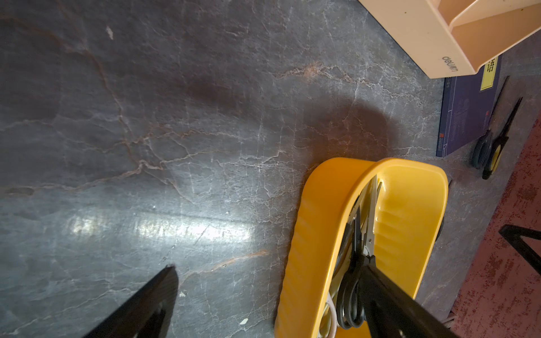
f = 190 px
Which way should I jog the tool to line it up with the box located at (310, 233), left or right? Answer in JSON.
Answer: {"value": "right"}
How far in front of the tool tip does the box located at (310, 233) sit along the gripper's pointing direction, ignoring sideways offset? Answer in inches. Answer in JSON.
Answer: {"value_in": 2.4}
